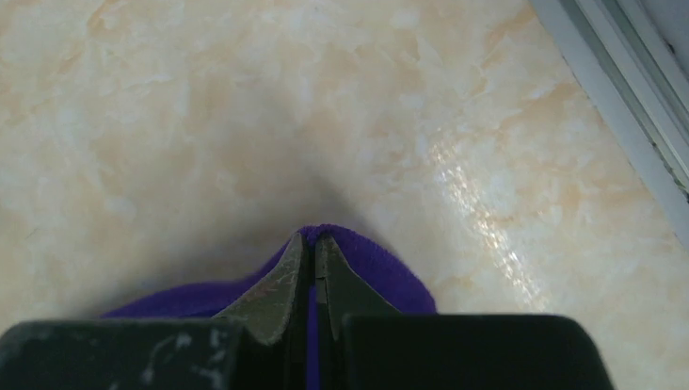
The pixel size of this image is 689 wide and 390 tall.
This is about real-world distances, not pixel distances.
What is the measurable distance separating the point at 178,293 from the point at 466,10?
0.865ft

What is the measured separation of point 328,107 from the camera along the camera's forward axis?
0.853 ft

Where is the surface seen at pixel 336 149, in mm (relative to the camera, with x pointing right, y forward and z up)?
(-5, 262, 29)

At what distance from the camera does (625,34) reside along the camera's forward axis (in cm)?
25.2

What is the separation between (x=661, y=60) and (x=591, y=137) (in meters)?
0.066

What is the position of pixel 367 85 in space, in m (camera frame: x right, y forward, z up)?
(0.014, 0.257, 0.069)

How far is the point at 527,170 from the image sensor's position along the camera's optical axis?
25.4 centimetres

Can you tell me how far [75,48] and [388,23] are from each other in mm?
214

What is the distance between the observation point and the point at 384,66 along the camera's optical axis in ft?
0.837

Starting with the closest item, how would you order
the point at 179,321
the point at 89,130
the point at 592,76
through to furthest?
the point at 179,321 → the point at 592,76 → the point at 89,130

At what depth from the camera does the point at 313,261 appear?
11.9cm

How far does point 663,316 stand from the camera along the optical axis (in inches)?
10.07

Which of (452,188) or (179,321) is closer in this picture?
(179,321)

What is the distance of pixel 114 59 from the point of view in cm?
26.8

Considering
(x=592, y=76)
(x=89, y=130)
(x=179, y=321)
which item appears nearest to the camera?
(x=179, y=321)

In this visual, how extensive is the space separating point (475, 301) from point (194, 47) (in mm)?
247

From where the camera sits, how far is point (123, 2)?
0.867ft

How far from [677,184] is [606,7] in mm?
116

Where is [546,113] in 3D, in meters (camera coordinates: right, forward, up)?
(0.123, 0.250, 0.050)

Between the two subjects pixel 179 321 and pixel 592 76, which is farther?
pixel 592 76

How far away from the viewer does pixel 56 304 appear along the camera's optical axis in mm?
287

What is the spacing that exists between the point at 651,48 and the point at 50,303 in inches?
17.31
